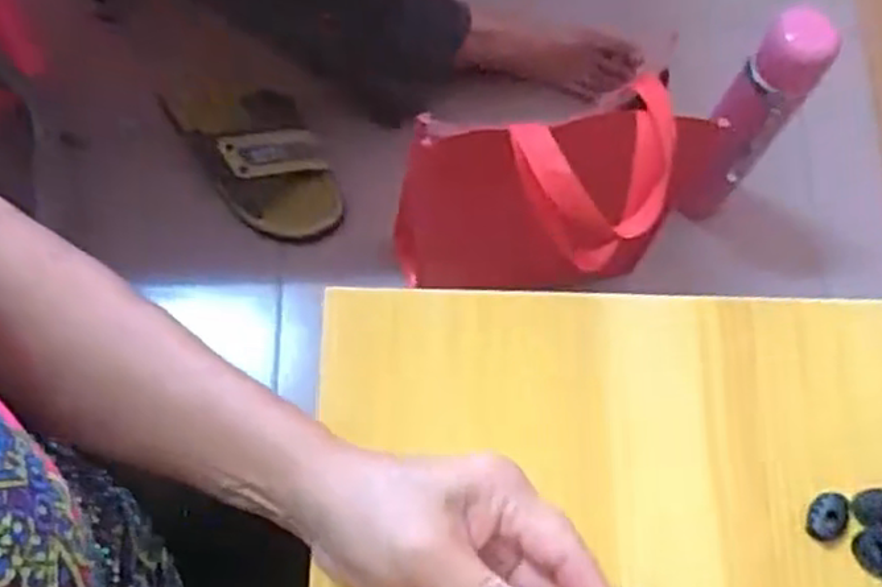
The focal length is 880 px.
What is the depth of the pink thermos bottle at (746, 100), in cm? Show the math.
Edges: (828, 19), (673, 207)
True size ≈ 23.9 cm
Size in the image = √((828 - 673)² + (207 - 19)²) = 244 px
Distance = focal length · true size / size in the image = 880 · 23.9 / 244 = 86.2 cm
